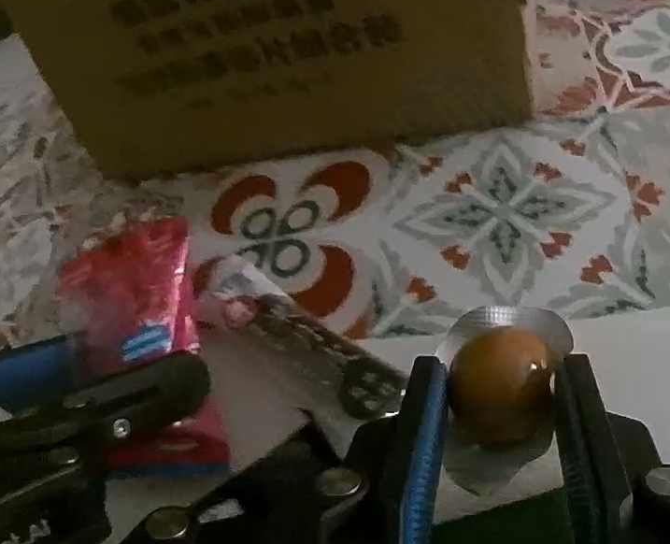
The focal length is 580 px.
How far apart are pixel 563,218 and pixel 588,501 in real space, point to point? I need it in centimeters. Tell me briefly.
~13.2 cm
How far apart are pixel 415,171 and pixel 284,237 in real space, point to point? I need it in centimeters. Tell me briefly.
~5.8 cm
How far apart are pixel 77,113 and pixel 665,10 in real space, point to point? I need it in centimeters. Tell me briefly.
~30.9 cm
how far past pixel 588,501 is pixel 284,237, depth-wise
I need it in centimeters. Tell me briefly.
Approximately 15.7 cm.
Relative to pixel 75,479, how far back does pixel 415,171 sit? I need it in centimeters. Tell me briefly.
That's about 13.0 cm.
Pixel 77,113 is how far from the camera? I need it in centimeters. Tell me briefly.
About 26.3 cm from the camera.
